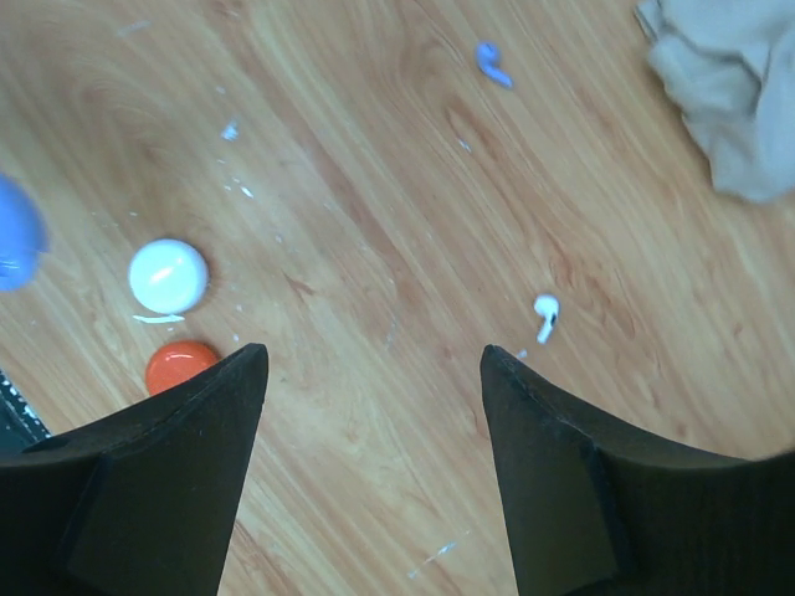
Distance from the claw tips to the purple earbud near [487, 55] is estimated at 25.7 cm.
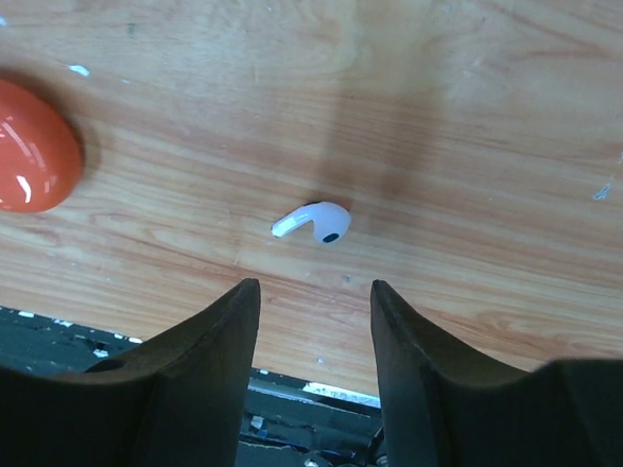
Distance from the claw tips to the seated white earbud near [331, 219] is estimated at 3.0 cm.
